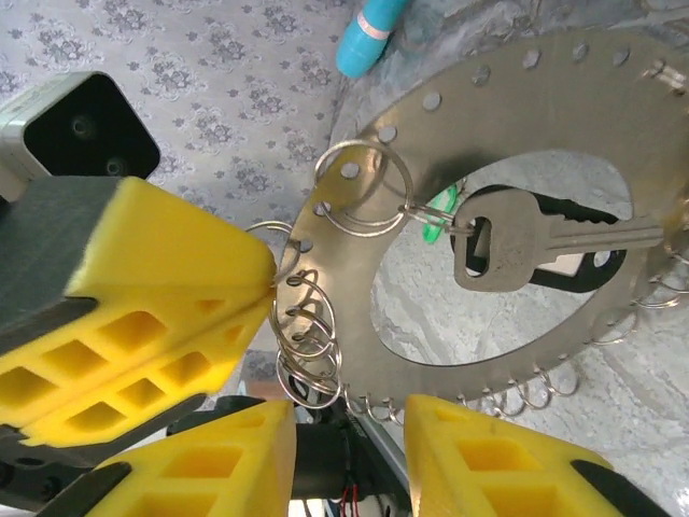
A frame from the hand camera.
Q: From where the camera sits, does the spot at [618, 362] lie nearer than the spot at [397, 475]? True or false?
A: true
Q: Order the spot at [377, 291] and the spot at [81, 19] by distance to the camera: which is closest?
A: The spot at [377, 291] sits closer.
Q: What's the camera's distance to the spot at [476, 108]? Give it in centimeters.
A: About 8.9 centimetres from the camera.
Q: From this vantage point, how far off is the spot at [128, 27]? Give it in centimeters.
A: 54.1 centimetres.
